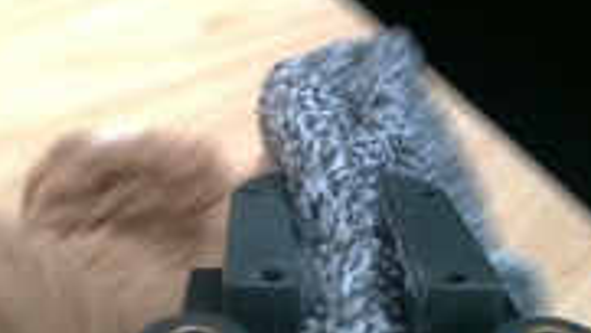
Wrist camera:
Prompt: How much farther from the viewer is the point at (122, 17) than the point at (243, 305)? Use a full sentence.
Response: Along the optical axis, the point at (122, 17) is offset behind the point at (243, 305) by 0.275 m.

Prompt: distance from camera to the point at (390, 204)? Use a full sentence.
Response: By my estimate, the point at (390, 204) is 0.103 m from the camera.

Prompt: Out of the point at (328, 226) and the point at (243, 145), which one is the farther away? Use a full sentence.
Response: In terms of distance to the camera, between the point at (328, 226) and the point at (243, 145) the larger belongs to the point at (243, 145).

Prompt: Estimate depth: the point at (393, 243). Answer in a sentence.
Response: The distance between the camera and the point at (393, 243) comes out to 0.097 m.

